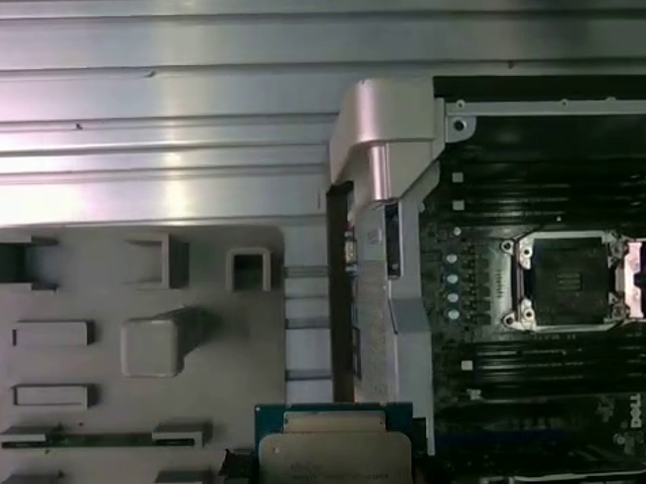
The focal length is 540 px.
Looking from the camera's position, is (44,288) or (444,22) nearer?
(44,288)

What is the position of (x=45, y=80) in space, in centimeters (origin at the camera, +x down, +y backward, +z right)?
(-12.4, -40.8, -21.3)

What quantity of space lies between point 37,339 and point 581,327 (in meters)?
0.404

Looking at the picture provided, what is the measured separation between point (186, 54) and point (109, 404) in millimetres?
274

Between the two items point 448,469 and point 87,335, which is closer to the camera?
point 448,469

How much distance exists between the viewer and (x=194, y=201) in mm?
411

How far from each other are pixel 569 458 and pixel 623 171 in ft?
0.712

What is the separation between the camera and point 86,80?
0.411m

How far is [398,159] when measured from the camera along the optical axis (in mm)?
256

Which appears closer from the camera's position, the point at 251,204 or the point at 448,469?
the point at 448,469

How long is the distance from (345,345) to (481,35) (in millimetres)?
266

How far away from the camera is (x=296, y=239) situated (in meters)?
0.416

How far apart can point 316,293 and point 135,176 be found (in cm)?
16.6

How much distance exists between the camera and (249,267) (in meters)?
0.391

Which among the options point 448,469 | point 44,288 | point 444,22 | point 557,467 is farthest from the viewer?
point 444,22

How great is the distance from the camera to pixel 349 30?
429 mm

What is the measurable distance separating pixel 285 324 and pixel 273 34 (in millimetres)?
225

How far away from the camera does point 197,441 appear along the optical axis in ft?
1.217

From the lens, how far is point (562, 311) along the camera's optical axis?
407mm

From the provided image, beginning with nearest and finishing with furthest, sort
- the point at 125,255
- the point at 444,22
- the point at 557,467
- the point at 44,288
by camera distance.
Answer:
1. the point at 557,467
2. the point at 44,288
3. the point at 125,255
4. the point at 444,22

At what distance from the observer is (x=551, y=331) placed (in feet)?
1.333

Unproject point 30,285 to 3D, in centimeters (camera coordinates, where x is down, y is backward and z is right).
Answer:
(2.9, -35.6, -19.9)

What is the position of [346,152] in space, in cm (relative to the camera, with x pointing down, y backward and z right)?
(-4.6, -28.0, 1.2)
